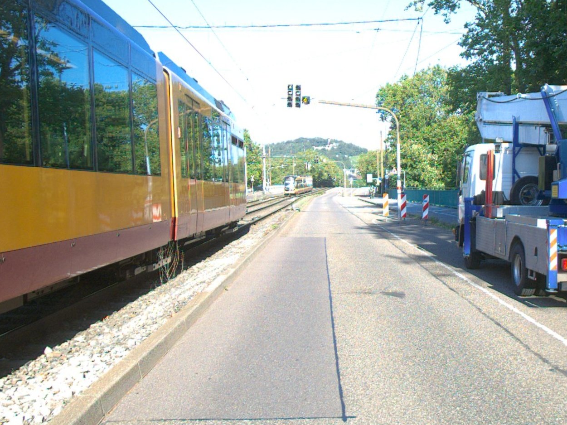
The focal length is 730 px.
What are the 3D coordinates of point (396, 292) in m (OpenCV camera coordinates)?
(1.69, 1.15, 10.91)

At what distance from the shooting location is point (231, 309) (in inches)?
370

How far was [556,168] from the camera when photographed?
10630 mm

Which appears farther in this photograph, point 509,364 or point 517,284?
point 517,284

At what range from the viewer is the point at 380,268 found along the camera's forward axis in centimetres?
1395

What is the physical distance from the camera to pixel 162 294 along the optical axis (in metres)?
10.3

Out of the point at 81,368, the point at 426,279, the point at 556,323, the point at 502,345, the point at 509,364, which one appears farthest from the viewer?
the point at 426,279

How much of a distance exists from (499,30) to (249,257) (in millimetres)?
17526

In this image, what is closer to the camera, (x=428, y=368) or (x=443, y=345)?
(x=428, y=368)

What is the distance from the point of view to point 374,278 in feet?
40.7

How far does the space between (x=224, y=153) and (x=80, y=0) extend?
1039cm

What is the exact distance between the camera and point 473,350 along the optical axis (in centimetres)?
694

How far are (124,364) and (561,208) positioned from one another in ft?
24.6

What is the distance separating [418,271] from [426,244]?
6.73 m

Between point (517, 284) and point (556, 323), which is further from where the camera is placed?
point (517, 284)

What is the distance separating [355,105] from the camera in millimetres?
36480

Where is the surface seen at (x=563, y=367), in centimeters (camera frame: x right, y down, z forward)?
(246, 130, 630)

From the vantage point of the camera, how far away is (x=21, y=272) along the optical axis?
6.19 m

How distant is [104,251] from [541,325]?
5.03 meters

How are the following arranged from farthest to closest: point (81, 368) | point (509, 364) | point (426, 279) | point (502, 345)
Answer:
1. point (426, 279)
2. point (502, 345)
3. point (509, 364)
4. point (81, 368)

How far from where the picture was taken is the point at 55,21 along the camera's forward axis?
7.07 metres

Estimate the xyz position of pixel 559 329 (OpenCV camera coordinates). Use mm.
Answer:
(3075, 1248, 7995)

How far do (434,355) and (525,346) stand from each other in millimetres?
1025
